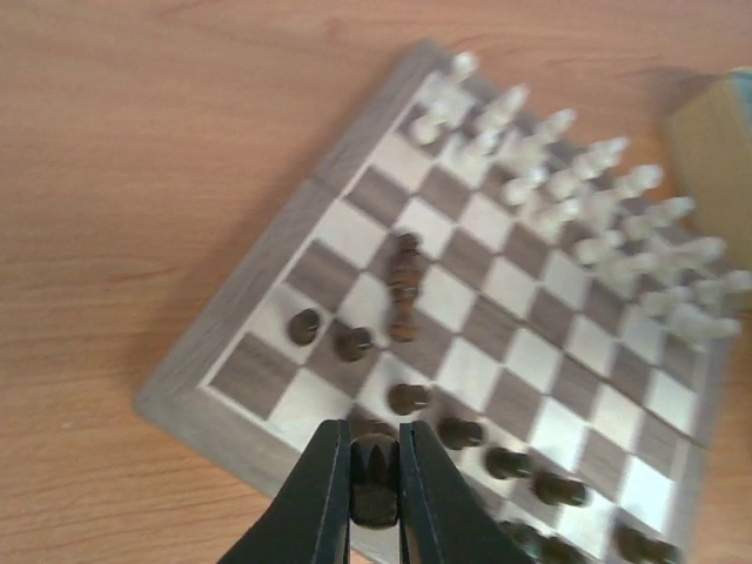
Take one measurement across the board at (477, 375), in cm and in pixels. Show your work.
Actual size ≈ 28.8 cm
Endpoints: (277, 217), (690, 543)
Size in pixels = √((690 − 277)² + (543 − 217)²) = 526 px
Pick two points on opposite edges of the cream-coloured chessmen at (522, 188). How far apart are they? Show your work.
Actual size ≈ 2.9 cm
Endpoints: (502, 199), (547, 175)
Size in pixels = √((547 − 502)² + (199 − 175)²) = 51 px
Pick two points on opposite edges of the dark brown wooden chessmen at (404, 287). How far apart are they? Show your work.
Actual size ≈ 1.5 cm
Endpoints: (389, 287), (418, 287)
Size in pixels = 418 − 389 = 29 px
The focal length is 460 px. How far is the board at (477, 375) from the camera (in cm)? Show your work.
Distance = focal length × actual size / size in pixels = 460 × 28.8 / 526 = 25.2 cm
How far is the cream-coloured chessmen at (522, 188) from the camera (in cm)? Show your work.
Distance = focal length × actual size / size in pixels = 460 × 2.9 / 51 = 26.2 cm
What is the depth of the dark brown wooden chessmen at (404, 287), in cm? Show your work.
Distance = focal length × actual size / size in pixels = 460 × 1.5 / 29 = 23.8 cm
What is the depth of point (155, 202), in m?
0.248
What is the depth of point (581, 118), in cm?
36.8
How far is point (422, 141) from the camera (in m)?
0.278
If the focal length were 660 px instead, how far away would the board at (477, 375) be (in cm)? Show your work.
Distance = focal length × actual size / size in pixels = 660 × 28.8 / 526 = 36.1 cm
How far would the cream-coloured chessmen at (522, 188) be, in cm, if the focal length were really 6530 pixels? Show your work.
Distance = focal length × actual size / size in pixels = 6530 × 2.9 / 51 = 371.3 cm
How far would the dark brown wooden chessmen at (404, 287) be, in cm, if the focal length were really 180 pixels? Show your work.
Distance = focal length × actual size / size in pixels = 180 × 1.5 / 29 = 9.3 cm
